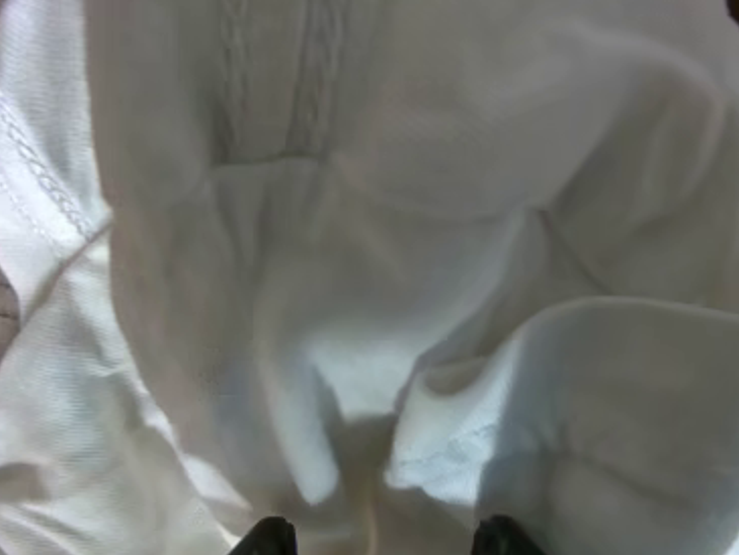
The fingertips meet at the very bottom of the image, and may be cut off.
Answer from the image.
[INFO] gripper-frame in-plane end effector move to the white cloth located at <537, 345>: right: 20mm and up: 32mm
